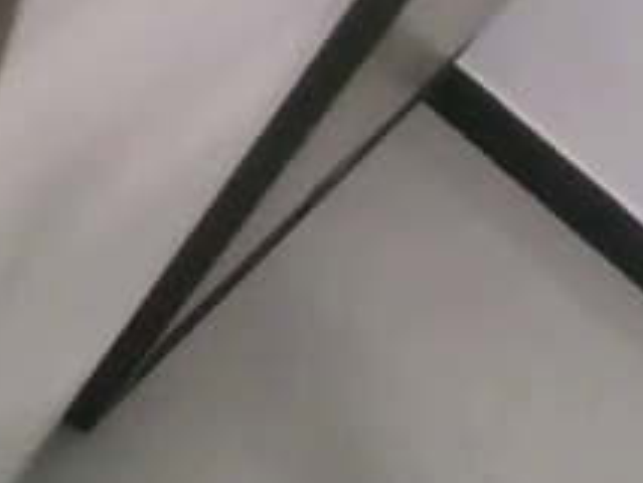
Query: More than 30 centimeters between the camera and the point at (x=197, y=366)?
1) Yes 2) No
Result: 1
